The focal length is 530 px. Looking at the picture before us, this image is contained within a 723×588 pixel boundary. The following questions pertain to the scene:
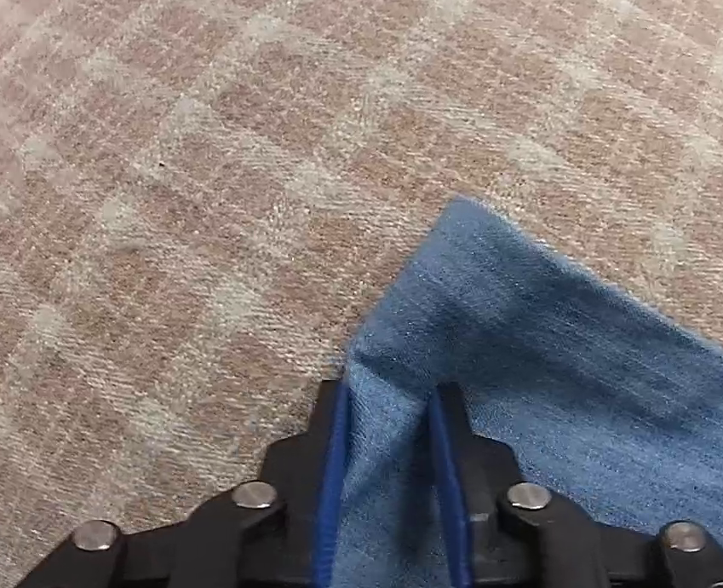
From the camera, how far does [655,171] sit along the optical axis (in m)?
0.14

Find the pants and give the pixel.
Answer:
(632, 435)

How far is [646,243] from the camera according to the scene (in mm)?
140

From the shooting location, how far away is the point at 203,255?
0.15m

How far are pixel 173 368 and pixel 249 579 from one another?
0.274 ft

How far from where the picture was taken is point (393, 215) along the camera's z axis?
144mm

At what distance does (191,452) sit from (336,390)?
5.0 cm

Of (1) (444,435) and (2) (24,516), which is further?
(2) (24,516)

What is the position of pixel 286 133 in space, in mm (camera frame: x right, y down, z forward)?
(-23, -48, 151)

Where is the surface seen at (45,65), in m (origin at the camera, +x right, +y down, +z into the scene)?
(-0.126, -0.087, 0.165)

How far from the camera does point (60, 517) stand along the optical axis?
134 millimetres

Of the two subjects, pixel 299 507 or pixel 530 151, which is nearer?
pixel 299 507

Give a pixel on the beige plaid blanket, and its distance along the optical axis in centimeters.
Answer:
[205, 51], 15.7 centimeters

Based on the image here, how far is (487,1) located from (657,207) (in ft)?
0.30

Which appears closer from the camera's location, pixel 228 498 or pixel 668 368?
pixel 228 498

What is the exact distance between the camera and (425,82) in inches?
5.97

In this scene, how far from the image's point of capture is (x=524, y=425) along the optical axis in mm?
130

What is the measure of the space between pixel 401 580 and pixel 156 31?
0.19m

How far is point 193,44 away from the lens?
158 millimetres
